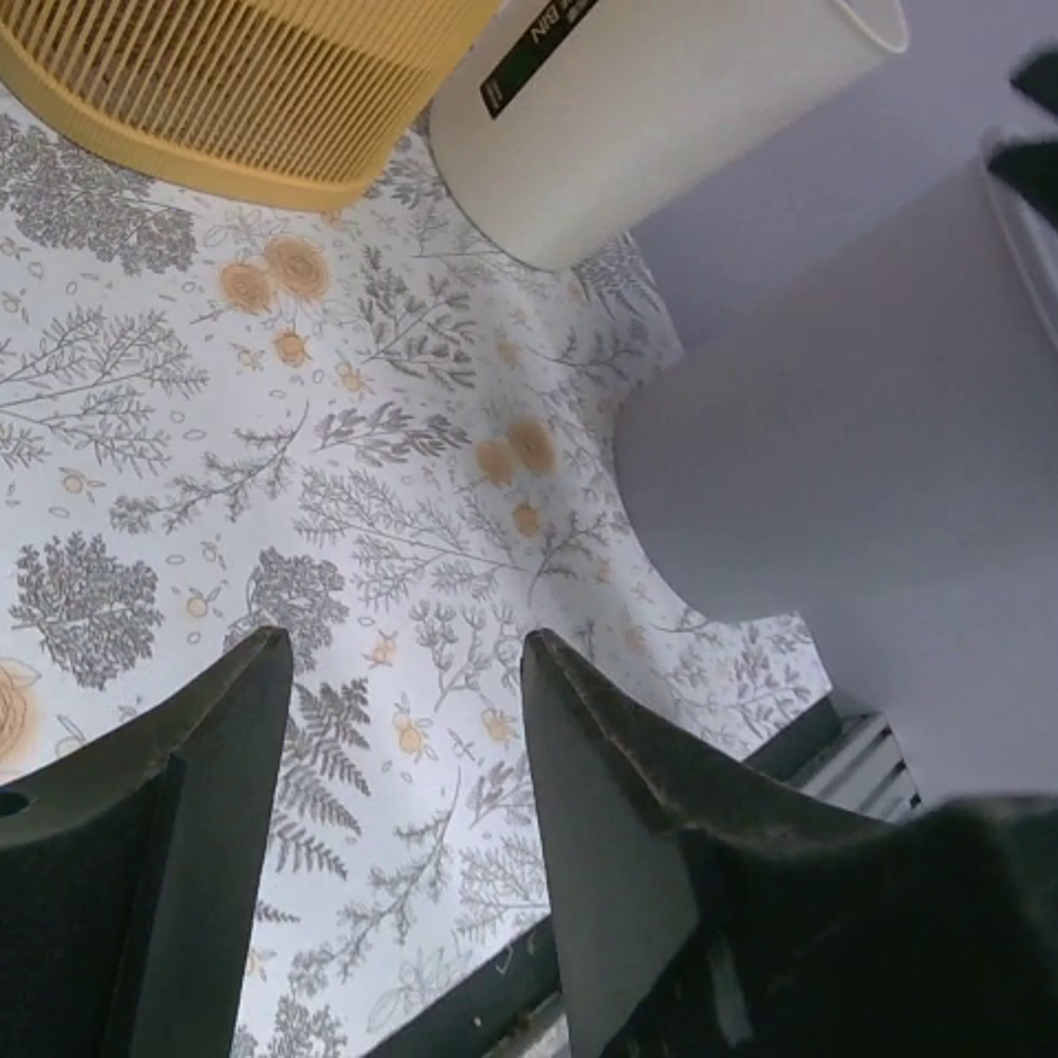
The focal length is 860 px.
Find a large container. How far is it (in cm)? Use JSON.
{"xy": [907, 419], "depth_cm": 43.3}
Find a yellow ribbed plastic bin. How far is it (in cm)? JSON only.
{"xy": [258, 100], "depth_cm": 41.0}
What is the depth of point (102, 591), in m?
0.34
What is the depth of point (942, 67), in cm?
60.7
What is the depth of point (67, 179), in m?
0.40
